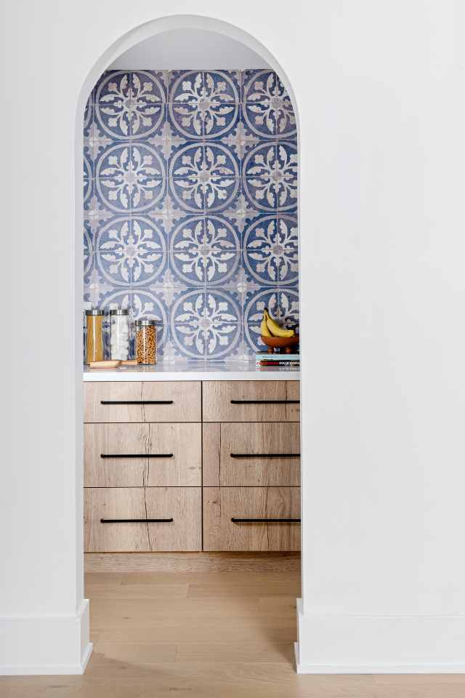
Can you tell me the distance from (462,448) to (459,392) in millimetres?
176

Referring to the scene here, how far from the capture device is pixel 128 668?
2109mm

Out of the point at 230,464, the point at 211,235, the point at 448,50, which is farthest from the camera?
the point at 211,235

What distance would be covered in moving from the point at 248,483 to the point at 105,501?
0.64 meters

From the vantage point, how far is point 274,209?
3.54m

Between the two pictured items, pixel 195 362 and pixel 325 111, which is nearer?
pixel 325 111

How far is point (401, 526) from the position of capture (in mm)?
2104

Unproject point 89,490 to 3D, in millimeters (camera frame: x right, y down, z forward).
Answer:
(-634, 627, 2936)

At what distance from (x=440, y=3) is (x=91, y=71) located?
1.11m

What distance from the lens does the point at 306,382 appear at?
2.10 m

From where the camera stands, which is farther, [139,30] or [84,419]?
[84,419]

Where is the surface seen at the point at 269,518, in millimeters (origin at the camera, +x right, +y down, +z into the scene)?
(162, 750, 2926)

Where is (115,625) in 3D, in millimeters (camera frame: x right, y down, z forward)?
(-429, 1017, 2434)

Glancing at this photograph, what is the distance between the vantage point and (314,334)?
210cm

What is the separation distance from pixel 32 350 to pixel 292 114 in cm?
214

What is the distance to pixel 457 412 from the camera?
2104 millimetres

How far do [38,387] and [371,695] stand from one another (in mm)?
1365

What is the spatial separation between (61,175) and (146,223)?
1.47 meters

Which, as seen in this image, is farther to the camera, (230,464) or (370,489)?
(230,464)

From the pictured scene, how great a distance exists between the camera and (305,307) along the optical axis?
209 cm

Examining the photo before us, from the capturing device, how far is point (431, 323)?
2.10m

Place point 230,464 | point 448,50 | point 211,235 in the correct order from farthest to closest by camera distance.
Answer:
point 211,235 → point 230,464 → point 448,50

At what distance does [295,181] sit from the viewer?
3.53m
